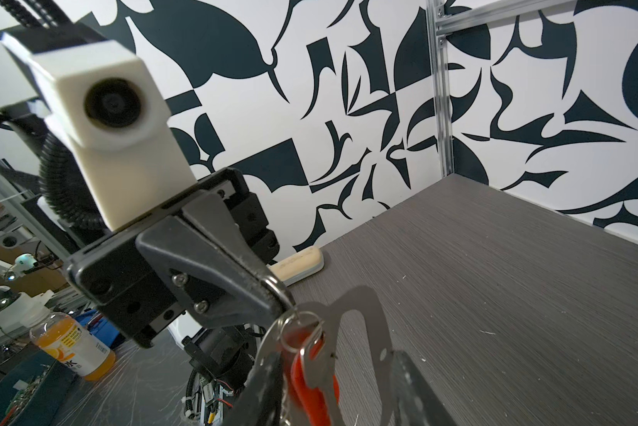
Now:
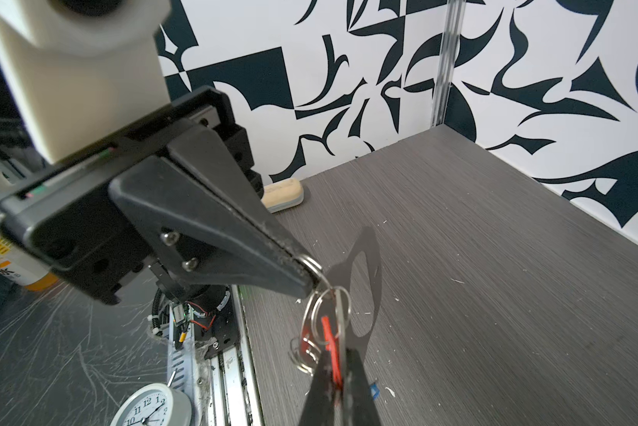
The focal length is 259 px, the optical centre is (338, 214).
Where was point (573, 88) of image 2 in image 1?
[567, 120]
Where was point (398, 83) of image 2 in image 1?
[401, 146]
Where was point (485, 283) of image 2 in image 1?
[520, 332]
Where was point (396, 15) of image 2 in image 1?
[387, 93]
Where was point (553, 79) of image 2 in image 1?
[545, 116]
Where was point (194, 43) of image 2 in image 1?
[222, 149]
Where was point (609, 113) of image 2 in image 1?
[612, 136]
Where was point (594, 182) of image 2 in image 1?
[623, 205]
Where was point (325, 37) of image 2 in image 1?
[328, 123]
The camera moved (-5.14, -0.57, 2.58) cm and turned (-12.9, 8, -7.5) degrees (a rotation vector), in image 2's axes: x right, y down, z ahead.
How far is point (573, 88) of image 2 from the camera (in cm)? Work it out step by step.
In image 1: (567, 120)
Lens distortion: small, but non-square pixels can throw off triangulation
Depth ≈ 52.5 cm
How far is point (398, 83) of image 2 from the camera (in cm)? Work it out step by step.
In image 1: (401, 146)
Lens distortion: small, but non-square pixels can throw off triangulation
Depth ≈ 76.3 cm
